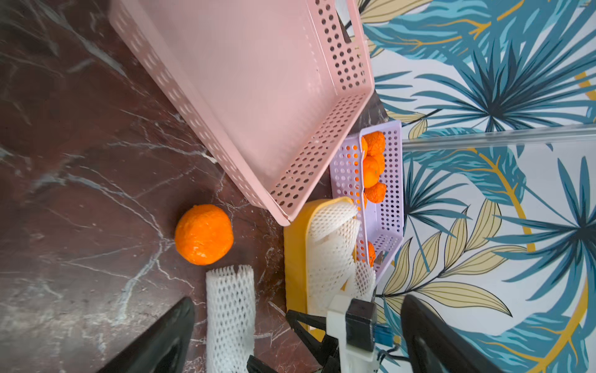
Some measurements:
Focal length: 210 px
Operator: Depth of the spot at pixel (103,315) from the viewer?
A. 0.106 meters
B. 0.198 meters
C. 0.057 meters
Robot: B.
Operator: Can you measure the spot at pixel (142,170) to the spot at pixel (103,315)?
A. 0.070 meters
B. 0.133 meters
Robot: B.
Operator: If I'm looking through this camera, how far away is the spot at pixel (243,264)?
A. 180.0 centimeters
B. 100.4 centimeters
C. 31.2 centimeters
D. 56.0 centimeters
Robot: C.
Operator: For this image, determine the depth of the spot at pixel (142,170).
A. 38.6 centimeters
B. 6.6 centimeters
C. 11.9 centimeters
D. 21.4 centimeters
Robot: D.
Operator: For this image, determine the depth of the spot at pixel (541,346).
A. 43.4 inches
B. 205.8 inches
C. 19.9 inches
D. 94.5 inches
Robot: C.
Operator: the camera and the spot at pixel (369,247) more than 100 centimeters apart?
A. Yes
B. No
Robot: B.
